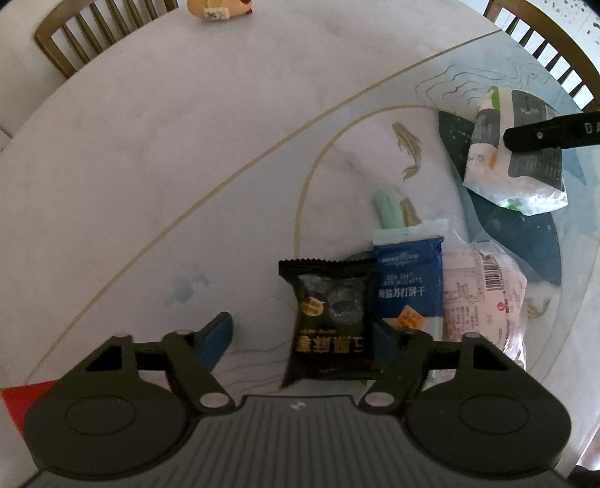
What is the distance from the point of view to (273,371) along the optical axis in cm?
15.3

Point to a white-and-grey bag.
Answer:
[528, 170]

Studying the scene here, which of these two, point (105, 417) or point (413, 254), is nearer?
point (105, 417)

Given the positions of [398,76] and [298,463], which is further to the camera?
[398,76]

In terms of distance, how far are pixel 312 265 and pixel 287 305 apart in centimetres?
3.6

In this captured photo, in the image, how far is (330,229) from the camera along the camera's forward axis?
0.169m

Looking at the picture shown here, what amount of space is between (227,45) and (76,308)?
0.230 metres

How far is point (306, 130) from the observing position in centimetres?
17.6

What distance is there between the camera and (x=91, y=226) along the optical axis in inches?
6.10

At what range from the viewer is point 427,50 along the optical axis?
20.1cm

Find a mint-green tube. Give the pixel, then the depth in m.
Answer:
(387, 208), 0.173 m

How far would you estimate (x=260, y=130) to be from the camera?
174mm

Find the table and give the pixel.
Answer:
(149, 169)

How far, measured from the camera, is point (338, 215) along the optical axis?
0.170 meters

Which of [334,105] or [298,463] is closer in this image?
[298,463]

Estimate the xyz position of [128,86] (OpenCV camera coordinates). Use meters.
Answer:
(-0.138, -0.133, 0.165)

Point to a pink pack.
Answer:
(483,296)

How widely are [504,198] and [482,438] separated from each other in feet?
0.594

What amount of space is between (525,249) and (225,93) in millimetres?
262

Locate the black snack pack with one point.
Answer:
[332,321]

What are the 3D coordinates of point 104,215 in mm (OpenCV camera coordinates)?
(-134, -24, 157)

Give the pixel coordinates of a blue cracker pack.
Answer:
(409, 279)

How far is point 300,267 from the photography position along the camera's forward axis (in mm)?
136
